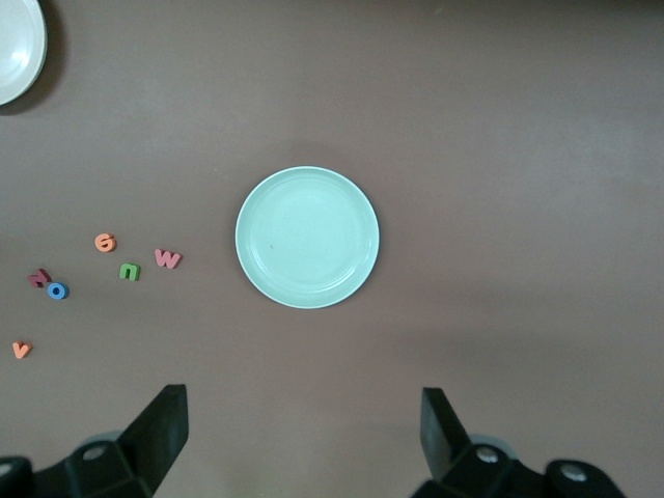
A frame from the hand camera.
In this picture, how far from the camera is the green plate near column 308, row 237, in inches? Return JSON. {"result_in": 22.8}
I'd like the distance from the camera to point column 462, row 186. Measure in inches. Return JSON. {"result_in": 22.4}
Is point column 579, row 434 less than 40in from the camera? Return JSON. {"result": true}
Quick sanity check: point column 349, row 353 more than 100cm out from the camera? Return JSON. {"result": false}
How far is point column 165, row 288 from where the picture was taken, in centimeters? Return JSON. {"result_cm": 59.5}
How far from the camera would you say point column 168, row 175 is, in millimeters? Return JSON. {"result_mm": 567}
